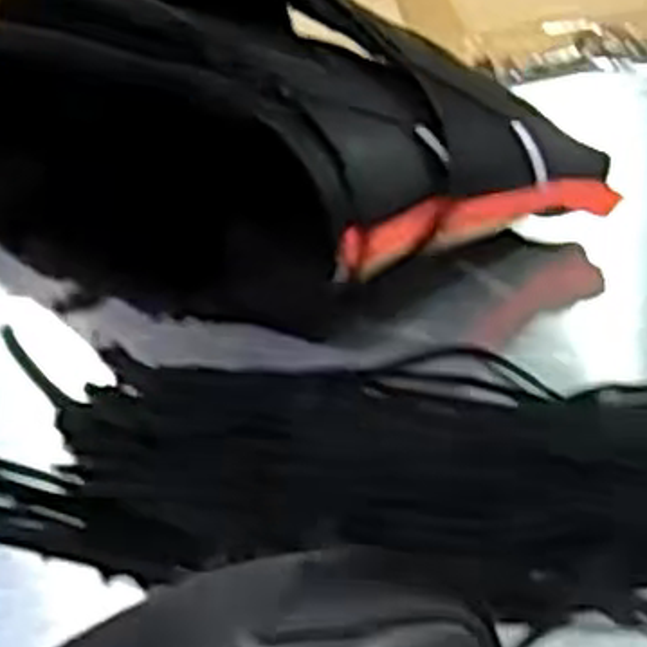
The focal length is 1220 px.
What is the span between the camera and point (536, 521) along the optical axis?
0.478 m

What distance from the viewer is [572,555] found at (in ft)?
1.551

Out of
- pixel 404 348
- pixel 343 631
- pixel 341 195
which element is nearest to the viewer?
pixel 343 631

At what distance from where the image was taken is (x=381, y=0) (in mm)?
679

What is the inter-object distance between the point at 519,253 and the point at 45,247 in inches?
8.58

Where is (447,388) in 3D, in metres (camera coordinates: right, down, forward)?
(0.053, 0.028, 0.525)

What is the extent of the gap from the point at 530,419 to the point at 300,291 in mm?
116

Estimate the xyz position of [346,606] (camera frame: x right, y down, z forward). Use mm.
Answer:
(8, 86, 383)

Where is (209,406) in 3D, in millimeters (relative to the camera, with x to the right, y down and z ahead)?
(-47, 34, 521)

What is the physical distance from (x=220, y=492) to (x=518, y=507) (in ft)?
0.382

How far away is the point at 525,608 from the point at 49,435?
201mm

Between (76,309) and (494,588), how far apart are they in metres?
0.223

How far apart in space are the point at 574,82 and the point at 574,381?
0.191 meters

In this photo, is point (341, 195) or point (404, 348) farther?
point (404, 348)

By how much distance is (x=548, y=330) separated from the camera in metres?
0.549

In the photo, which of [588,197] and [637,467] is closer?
[637,467]

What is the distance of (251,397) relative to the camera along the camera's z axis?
52.5 centimetres

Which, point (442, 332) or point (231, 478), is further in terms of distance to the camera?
point (442, 332)

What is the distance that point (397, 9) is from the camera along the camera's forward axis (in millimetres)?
673

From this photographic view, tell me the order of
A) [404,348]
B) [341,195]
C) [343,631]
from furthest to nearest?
[404,348], [341,195], [343,631]

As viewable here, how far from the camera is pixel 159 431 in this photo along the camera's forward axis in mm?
510

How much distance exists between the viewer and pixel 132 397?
523mm

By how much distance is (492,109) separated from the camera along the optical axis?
0.529m
